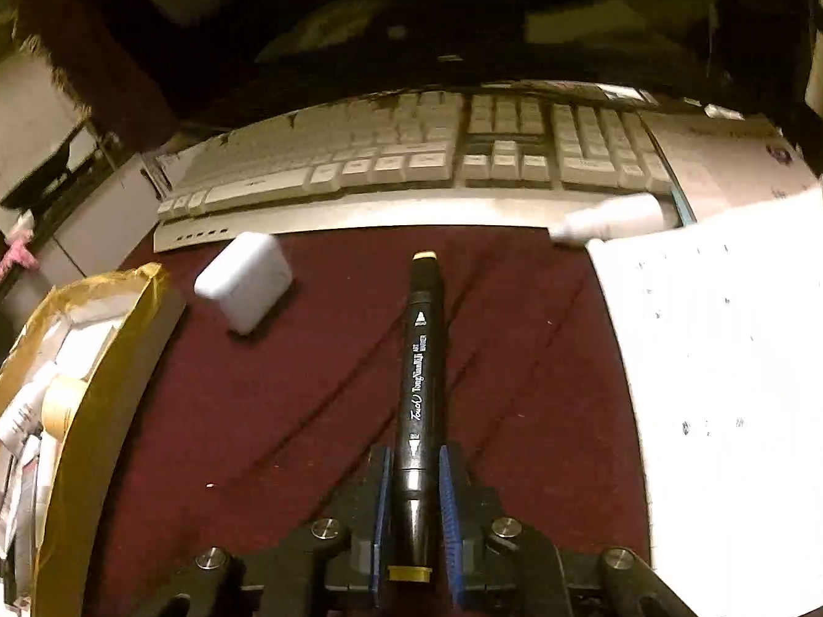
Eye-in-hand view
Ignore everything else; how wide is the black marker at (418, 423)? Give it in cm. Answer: 1.5 centimeters
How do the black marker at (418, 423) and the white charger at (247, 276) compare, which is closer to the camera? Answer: the black marker
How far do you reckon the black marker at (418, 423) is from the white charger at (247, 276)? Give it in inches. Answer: 4.6 inches
